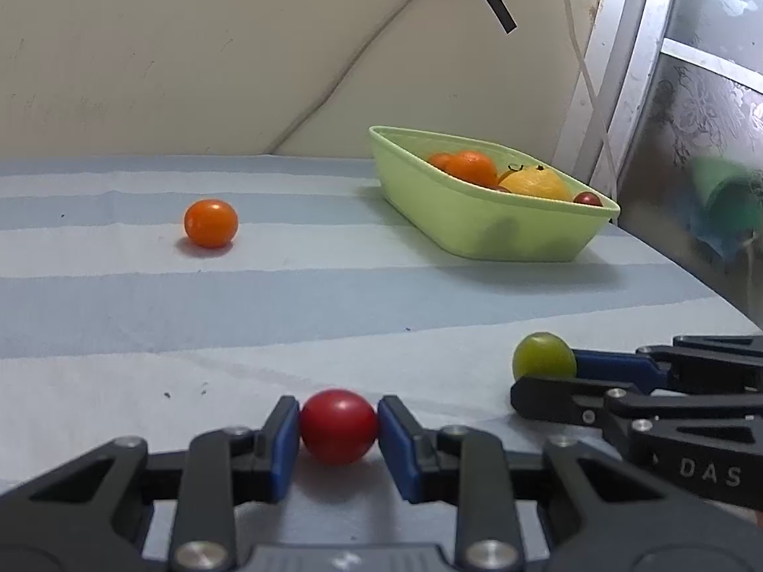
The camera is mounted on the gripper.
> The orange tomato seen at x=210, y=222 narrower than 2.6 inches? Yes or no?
yes
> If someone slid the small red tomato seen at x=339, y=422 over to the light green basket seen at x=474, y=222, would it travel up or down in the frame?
up
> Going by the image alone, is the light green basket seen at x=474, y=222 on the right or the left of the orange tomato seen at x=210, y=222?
right
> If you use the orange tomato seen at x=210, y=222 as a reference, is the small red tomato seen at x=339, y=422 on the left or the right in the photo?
right
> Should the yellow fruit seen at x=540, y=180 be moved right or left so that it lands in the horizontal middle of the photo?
left
